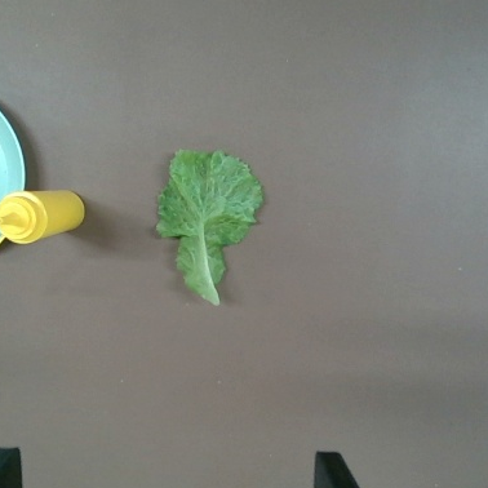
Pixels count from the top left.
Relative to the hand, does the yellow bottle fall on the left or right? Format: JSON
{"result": "left"}
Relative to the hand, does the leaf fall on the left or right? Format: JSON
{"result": "right"}
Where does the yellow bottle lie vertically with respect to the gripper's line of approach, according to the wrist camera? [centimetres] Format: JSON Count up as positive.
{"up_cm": 8.3}
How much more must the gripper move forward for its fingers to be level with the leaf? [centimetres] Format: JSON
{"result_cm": 41.6}
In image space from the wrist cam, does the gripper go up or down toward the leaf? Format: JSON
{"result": "up"}
